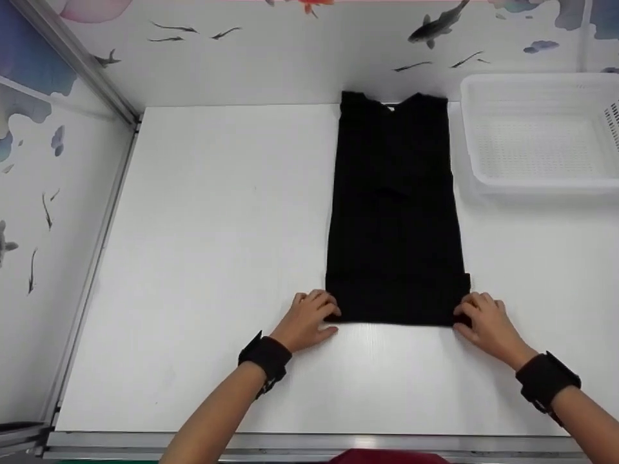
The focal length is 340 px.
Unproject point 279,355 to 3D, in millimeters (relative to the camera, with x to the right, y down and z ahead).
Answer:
(-43, 188, 529)

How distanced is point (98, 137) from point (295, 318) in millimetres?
633

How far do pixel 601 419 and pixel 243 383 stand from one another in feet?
1.469

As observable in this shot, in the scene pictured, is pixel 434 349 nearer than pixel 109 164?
Yes

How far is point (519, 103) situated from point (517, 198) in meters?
0.218

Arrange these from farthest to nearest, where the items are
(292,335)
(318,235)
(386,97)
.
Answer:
(386,97) → (318,235) → (292,335)

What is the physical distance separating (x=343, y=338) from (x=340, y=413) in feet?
0.394

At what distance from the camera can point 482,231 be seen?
2.189 feet

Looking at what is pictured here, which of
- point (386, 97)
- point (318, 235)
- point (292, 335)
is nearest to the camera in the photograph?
point (292, 335)

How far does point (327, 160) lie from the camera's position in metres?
0.769

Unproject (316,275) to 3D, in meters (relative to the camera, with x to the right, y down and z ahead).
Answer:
(0.016, 0.084, 0.668)

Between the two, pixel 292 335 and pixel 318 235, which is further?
pixel 318 235

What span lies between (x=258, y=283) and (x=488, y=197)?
50.8cm

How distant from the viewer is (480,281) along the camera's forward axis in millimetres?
623

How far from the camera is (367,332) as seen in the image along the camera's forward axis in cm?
61.8

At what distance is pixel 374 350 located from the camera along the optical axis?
23.60 inches

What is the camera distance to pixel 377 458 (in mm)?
546

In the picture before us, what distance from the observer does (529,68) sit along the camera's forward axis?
2.275 ft

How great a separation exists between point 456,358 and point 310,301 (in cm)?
27.7

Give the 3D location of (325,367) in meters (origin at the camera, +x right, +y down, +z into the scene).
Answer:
(0.029, 0.237, 0.597)

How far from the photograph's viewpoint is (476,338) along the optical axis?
53.1 cm

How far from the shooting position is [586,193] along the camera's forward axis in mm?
670

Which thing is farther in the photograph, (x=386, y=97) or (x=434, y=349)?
(x=386, y=97)
